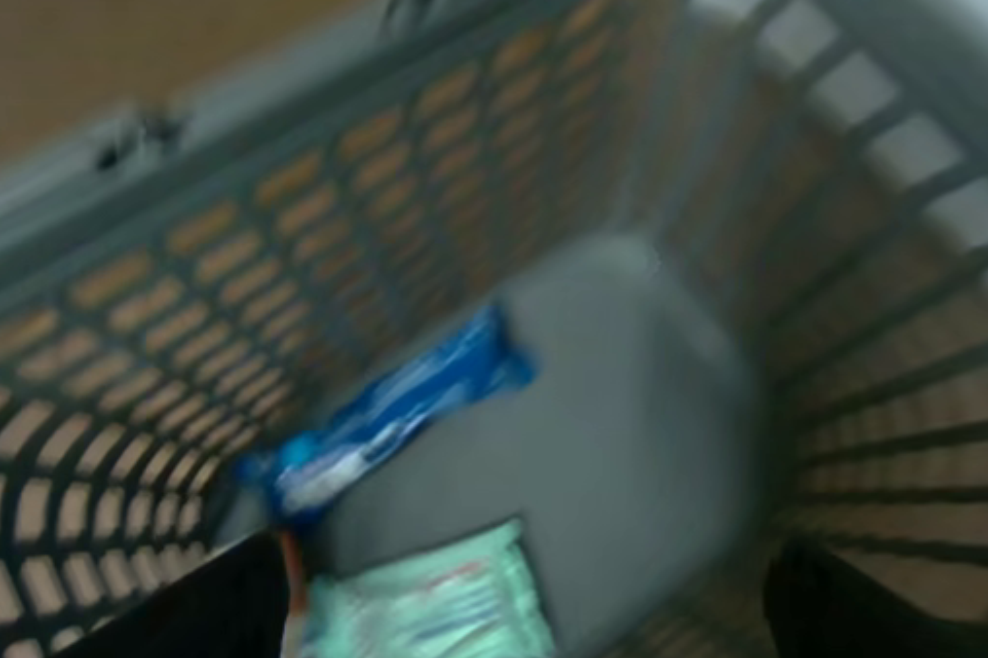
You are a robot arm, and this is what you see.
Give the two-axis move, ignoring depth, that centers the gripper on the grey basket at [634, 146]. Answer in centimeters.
Roughly 6.5 centimetres right and 1.3 centimetres up.

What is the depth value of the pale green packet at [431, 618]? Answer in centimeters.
The pale green packet at [431, 618] sits about 38.1 centimetres away.

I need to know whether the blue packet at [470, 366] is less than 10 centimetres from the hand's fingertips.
No.

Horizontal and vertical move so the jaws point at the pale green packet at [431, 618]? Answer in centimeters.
Move 5.6 centimetres left and 24.3 centimetres down to align with the pale green packet at [431, 618].

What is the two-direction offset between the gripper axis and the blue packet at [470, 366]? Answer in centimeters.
The sideways and vertical offset from the gripper's axis to the blue packet at [470, 366] is 3.6 centimetres left and 12.2 centimetres down.

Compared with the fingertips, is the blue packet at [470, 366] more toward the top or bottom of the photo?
The blue packet at [470, 366] is closer to the top edge than the fingertips.

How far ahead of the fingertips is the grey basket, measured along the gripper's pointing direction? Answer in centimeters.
32.1 centimetres along the approach axis.

